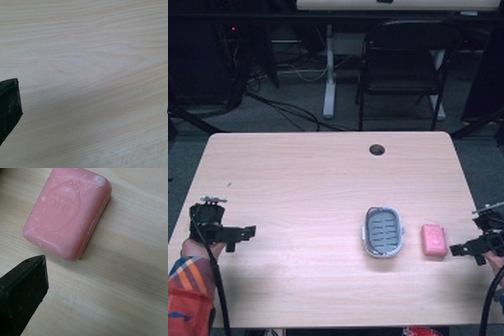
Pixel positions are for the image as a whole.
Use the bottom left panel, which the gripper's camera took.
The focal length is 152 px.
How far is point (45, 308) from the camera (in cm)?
15.3
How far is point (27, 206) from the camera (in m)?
0.17
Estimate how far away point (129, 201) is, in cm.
14.9
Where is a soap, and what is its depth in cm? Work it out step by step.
Pixel: (68, 211)
Opposite edges: (39, 195), (96, 223)
Size in pixels = sqrt((96 - 39)^2 + (223 - 195)^2) = 64 px
Physical size: about 5.6 cm
Depth = focal length * physical size / size in pixels = 152 * 5.6 / 64 = 13.3 cm
